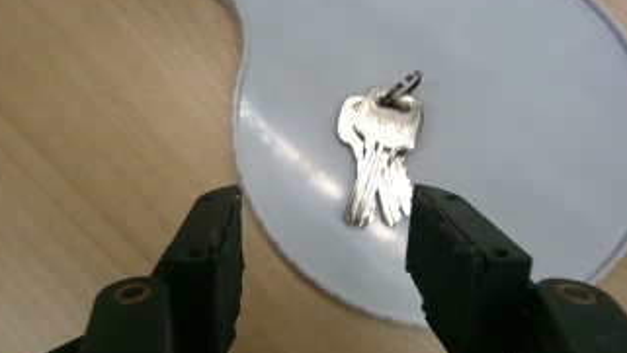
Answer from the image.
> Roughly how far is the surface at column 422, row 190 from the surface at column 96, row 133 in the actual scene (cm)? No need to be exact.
About 15 centimeters, straight-line.
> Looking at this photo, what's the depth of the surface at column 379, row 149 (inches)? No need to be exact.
I'd say 7 inches.
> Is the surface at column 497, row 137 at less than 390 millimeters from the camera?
yes
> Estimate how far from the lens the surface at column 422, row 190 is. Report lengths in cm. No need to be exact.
That's 10 centimeters.
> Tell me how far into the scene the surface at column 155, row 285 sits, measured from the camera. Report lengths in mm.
The surface at column 155, row 285 sits about 69 millimeters away.
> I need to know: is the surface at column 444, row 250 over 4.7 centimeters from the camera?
yes
